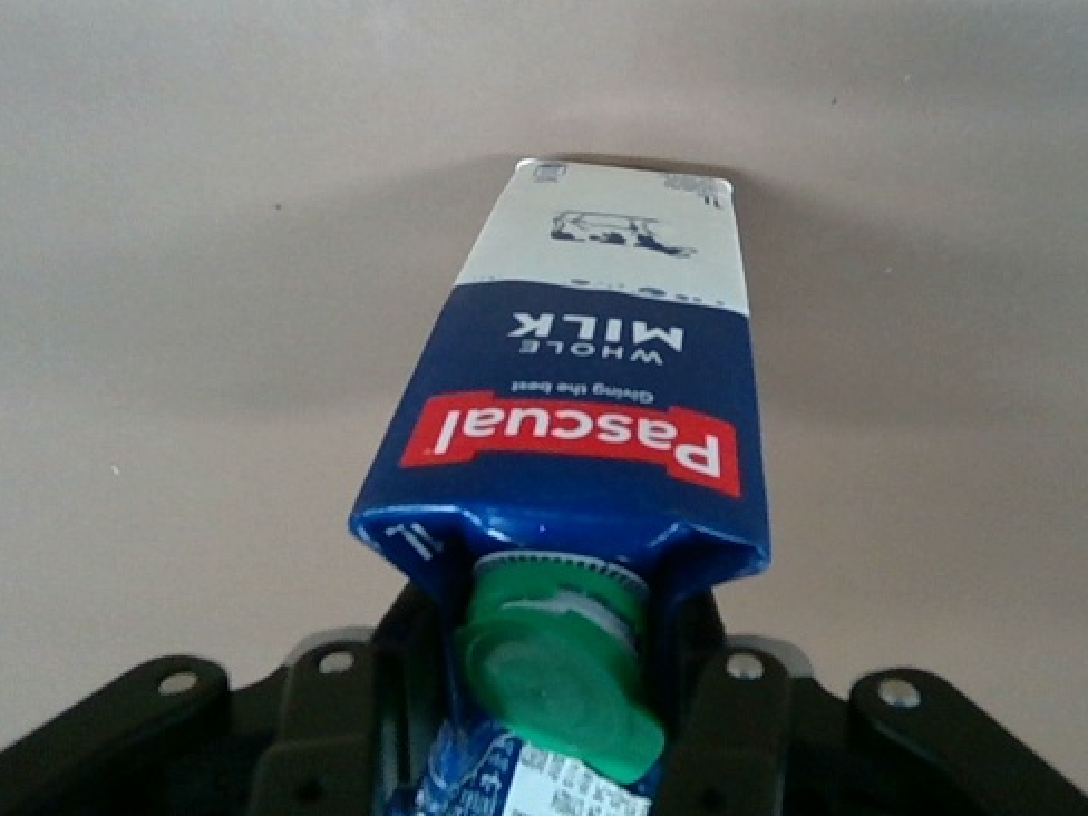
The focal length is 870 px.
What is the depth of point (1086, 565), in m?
0.39
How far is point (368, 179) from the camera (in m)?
0.33
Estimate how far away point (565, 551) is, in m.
0.14
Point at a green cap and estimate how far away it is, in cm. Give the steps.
Location: (554, 625)
Edge pixels: (543, 554), (568, 755)
Apparent size = √((568 − 543)² + (755 − 554)²) = 203 px
Physical size ≈ 3.2 cm
Distance from the camera = focal length × physical size / apparent size = 870 × 3.2 / 203 = 13.7 cm
